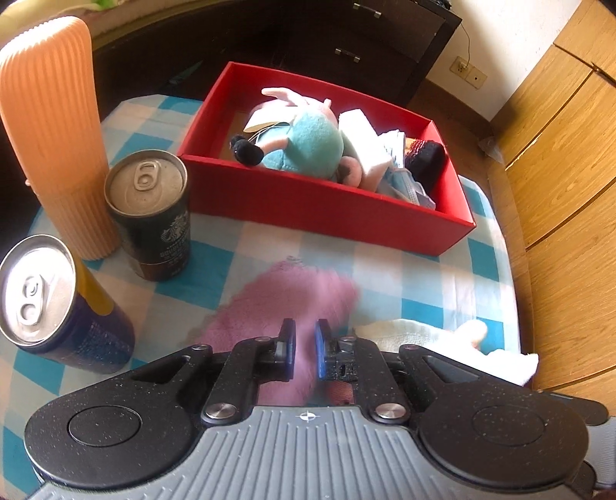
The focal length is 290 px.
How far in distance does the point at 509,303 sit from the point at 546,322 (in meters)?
0.344

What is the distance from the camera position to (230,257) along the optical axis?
0.243m

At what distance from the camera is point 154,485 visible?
0.036 m

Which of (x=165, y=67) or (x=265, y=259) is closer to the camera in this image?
(x=265, y=259)

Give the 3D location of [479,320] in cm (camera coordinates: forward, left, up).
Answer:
(29.4, -20.5, -7.1)

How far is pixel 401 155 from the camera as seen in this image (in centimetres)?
27.3

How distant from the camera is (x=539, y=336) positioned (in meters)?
0.495

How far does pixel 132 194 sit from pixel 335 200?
155 mm

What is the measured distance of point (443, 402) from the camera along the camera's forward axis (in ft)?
0.196

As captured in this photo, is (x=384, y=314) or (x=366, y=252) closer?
(x=384, y=314)

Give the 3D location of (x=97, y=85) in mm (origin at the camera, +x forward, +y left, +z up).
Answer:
(304, 336, 280)

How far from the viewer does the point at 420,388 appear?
2.90 inches

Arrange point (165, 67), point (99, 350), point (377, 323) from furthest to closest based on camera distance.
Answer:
point (165, 67), point (377, 323), point (99, 350)

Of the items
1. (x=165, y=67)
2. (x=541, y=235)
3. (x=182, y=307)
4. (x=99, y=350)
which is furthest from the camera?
(x=541, y=235)

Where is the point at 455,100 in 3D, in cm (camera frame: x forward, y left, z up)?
(108.8, -70.6, 76.2)

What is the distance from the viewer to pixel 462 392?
6.3cm

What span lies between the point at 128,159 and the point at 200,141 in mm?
91

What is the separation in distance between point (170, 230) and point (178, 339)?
88 millimetres

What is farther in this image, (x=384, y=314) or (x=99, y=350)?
(x=384, y=314)

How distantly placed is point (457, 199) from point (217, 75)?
89.4 cm

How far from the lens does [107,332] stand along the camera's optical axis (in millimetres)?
126

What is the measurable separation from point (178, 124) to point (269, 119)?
0.161m

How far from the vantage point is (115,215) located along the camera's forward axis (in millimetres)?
135
